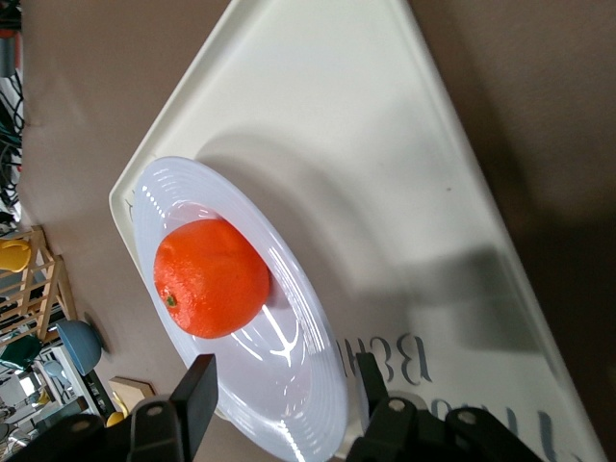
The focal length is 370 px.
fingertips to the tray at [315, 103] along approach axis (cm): 2.3
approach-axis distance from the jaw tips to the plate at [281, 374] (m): 0.091
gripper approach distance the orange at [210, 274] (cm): 4.5
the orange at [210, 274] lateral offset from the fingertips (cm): 4.4 left
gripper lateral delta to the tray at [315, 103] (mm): 13 right
